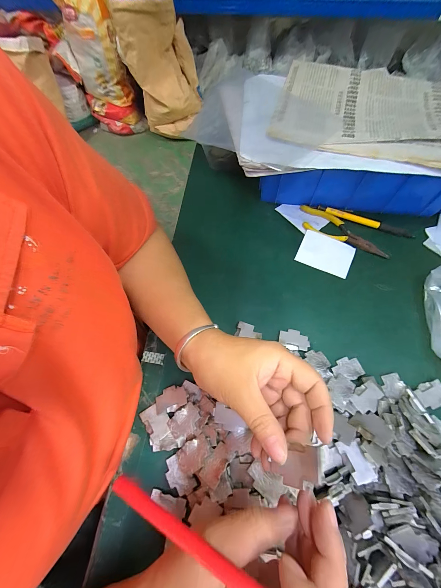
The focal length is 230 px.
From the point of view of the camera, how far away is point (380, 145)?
28.6cm

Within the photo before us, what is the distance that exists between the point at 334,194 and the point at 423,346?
23.0 centimetres

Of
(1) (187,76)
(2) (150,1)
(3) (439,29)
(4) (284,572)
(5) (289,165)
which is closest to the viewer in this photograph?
(4) (284,572)

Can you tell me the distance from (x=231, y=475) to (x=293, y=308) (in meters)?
0.20

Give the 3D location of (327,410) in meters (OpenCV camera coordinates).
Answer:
(0.078, 0.085, 0.169)

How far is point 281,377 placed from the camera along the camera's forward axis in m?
0.18

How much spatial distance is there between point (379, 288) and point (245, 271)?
0.18 m

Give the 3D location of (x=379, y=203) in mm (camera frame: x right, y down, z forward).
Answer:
(233, -133, 341)

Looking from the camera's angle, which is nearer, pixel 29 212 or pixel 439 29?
pixel 29 212

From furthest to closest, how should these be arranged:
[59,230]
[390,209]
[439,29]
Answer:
1. [439,29]
2. [390,209]
3. [59,230]

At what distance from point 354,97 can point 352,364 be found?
358mm

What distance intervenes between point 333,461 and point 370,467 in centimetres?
3.1

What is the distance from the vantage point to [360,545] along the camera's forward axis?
0.19 metres

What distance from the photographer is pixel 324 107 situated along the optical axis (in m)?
0.32

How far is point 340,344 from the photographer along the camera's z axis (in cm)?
28.7

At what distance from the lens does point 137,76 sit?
1.50 m

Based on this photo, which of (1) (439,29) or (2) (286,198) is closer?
(2) (286,198)

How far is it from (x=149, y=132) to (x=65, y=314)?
2.04 m

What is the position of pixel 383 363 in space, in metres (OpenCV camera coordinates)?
(0.194, 0.083, 0.277)

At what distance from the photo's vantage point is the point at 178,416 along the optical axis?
9.81 inches

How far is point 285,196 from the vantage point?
35.3 centimetres

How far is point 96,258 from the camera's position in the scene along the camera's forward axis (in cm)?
18.9

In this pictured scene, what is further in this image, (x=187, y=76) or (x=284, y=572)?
(x=187, y=76)
